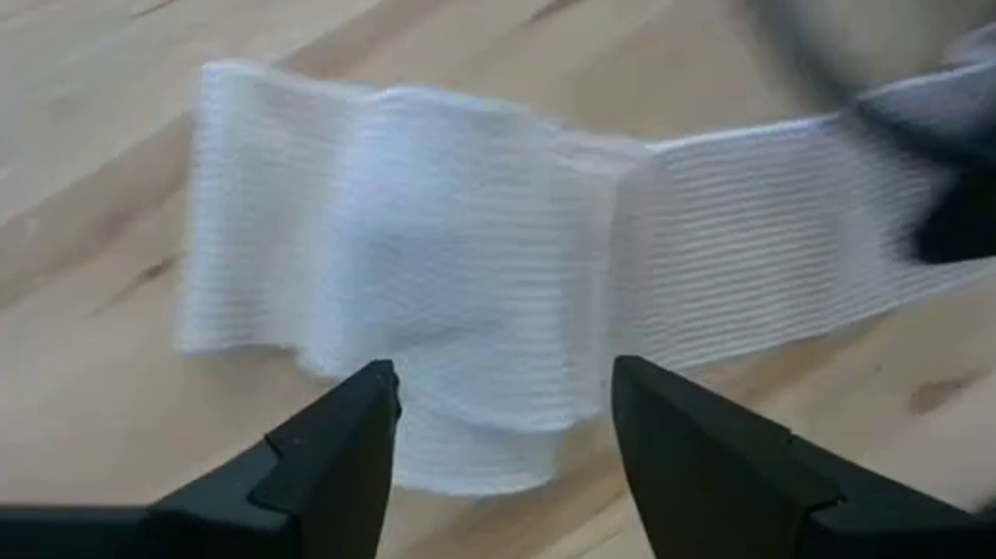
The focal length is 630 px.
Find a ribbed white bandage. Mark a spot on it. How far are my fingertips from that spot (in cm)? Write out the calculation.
Where the fingertips would meet: pixel (501, 387), depth ≈ 11.0 cm
Ribbed white bandage: pixel (470, 243), depth ≈ 17.2 cm
Ahead = object depth - fingertip depth = 17.2 - 11.0 = 6.2 cm
Right of the fingertips ≈ -0.3 cm
Down from the fingertips ≈ -2.9 cm
Straight-line distance = sqrt(ahead^2 + right^2 + down^2) = sqrt(6.2^2 + (-0.3)^2 + (-2.9)^2) = 6.9 cm
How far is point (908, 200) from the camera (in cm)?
21.3
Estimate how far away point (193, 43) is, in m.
0.16
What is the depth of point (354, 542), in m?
0.08
